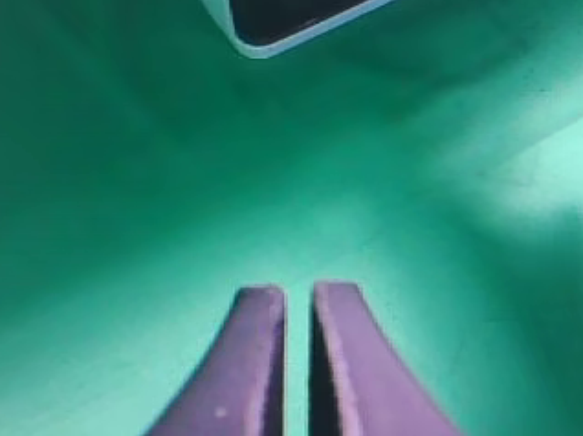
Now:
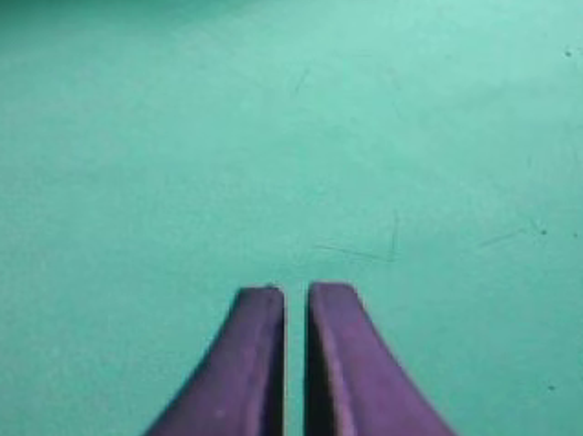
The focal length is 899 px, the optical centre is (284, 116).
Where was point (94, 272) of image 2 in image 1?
out of view
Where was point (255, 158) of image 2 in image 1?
out of view
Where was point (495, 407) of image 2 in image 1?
out of view
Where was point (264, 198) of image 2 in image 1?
out of view
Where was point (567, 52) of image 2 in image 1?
out of view
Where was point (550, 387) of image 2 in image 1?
out of view
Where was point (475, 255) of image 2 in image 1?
out of view
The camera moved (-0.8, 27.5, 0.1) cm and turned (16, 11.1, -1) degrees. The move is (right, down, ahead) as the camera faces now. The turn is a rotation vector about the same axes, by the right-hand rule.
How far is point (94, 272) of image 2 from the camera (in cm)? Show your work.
Match in image 1: out of view, so can't triangulate
Estimated depth ≈ 33.0 cm
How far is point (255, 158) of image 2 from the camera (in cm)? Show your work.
Match in image 1: out of view, so can't triangulate
Estimated depth ≈ 38.6 cm
